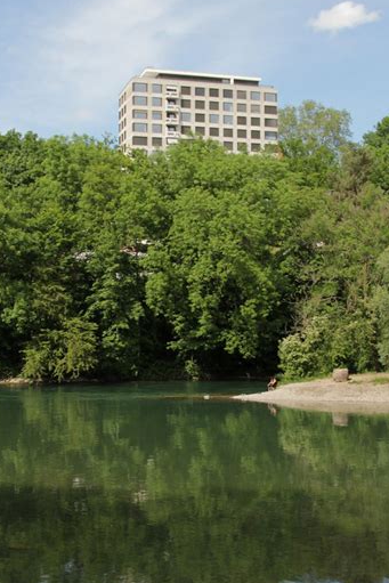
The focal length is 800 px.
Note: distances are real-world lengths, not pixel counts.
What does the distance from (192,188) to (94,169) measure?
7.62 metres

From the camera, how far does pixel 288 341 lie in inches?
1897

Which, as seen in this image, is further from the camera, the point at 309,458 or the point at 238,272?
the point at 238,272

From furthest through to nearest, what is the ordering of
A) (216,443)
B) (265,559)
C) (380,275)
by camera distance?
1. (380,275)
2. (216,443)
3. (265,559)

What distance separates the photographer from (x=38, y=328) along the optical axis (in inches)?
2095

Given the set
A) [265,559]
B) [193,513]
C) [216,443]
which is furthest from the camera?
[216,443]

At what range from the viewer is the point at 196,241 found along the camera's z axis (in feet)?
171

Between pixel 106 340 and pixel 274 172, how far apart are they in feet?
57.8

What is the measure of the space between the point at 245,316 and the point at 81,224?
44.0ft

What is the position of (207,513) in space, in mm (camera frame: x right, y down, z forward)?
(281, 4985, 17847)

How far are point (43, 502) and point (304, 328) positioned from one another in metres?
32.4

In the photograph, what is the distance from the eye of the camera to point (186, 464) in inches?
951

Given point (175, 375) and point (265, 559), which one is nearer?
point (265, 559)

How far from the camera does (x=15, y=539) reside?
51.4ft

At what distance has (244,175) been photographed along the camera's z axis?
188 feet

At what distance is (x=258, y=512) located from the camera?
17891 millimetres

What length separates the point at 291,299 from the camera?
55.2 meters

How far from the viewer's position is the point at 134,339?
54032mm

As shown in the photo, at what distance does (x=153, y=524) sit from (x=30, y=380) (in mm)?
37734

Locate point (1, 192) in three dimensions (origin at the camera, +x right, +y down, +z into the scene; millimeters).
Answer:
(-13178, -6784, 55020)

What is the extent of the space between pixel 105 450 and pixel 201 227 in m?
27.5

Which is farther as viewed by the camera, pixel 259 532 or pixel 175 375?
pixel 175 375

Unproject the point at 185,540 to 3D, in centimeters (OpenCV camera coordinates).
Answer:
(-18, 486, 1557)
